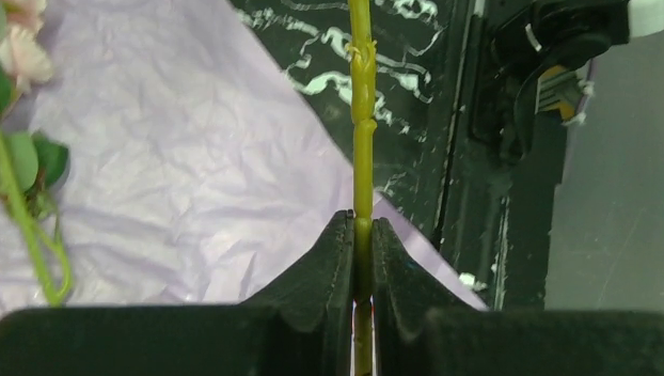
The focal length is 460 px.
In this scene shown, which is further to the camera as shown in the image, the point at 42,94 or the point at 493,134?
the point at 493,134

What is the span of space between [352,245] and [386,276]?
0.03 metres

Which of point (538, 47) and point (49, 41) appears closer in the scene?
point (49, 41)

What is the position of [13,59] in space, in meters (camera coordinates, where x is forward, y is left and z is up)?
(0.288, 0.191, 0.078)

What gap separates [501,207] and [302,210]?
19.1cm

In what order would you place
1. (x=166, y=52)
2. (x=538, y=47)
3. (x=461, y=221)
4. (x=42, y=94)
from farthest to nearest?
(x=461, y=221) > (x=538, y=47) > (x=166, y=52) > (x=42, y=94)

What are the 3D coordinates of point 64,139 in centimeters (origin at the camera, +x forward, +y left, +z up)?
(32.1, 17.8, 3.3)

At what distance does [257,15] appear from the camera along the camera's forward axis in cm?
37.7

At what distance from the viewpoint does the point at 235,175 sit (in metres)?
0.35

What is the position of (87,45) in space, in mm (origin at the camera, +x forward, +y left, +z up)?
(333, 172, 101)

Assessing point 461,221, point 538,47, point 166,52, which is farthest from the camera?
point 461,221

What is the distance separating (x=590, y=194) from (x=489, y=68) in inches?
6.75

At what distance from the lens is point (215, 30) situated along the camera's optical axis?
36.3 cm

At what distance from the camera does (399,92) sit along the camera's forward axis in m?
0.41

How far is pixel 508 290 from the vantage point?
1.352 ft

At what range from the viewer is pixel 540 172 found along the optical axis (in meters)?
0.44

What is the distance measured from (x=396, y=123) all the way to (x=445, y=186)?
0.239ft

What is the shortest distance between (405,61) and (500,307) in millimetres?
238

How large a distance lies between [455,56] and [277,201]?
0.22 metres

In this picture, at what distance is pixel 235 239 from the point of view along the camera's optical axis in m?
0.34

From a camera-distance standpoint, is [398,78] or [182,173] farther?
[398,78]

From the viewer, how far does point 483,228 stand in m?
0.41

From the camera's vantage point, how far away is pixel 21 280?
0.30m
